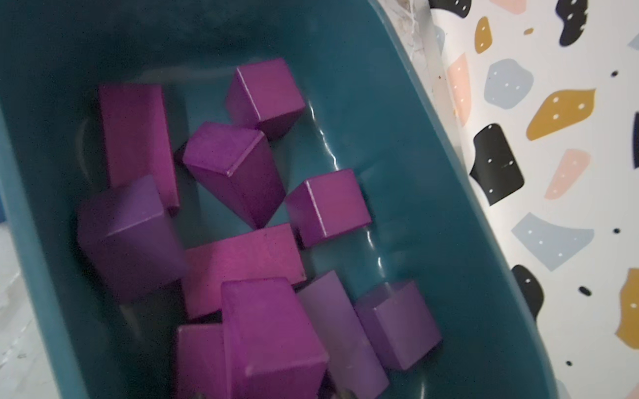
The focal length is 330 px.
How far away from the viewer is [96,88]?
142 millimetres

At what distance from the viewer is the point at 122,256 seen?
108mm

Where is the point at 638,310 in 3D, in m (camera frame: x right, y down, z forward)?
(0.176, 0.059, 0.213)

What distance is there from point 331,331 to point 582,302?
0.177m

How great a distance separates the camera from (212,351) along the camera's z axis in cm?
12.4

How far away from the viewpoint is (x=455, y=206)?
163mm

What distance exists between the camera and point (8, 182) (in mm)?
76

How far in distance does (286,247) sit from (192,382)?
0.068 metres

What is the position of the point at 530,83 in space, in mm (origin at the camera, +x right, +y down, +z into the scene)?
(148, -76, 270)

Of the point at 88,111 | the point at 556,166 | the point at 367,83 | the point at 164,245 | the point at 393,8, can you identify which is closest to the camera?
the point at 164,245

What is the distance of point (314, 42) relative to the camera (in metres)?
0.188

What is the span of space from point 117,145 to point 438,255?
0.158 m

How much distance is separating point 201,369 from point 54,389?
59mm

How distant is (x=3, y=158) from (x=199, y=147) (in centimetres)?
8.5

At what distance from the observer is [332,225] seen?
16.2 cm

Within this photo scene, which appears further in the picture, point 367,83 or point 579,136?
point 579,136

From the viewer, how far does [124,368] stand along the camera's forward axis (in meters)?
0.116

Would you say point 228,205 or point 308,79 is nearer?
point 228,205

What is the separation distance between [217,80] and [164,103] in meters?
0.039

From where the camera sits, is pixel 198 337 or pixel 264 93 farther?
pixel 264 93

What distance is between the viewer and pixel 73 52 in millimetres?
124

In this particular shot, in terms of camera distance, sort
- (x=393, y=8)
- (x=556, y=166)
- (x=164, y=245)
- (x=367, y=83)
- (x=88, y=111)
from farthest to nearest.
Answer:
(x=393, y=8) → (x=556, y=166) → (x=367, y=83) → (x=88, y=111) → (x=164, y=245)

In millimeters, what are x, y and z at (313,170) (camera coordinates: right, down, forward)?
(-5, -15, 200)
